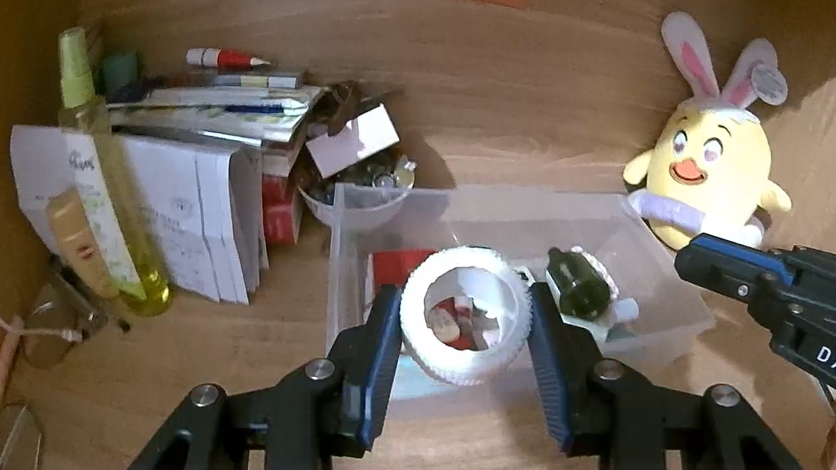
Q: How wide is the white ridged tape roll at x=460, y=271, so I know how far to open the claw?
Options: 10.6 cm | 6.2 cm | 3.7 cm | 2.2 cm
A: 3.7 cm
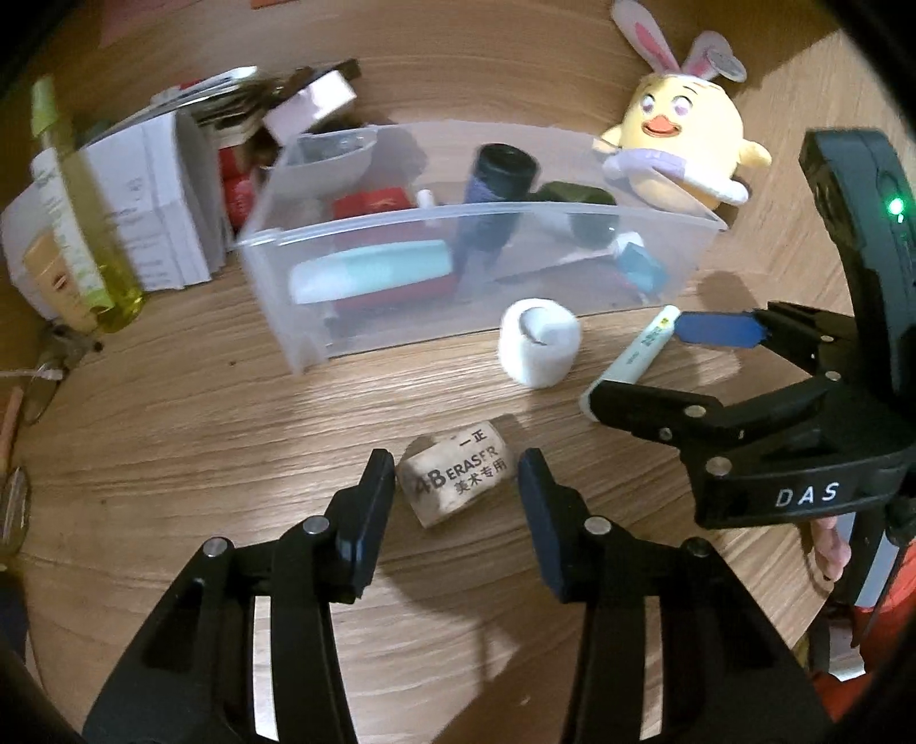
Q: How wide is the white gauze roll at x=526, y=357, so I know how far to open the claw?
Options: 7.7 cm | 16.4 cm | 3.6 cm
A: 3.6 cm
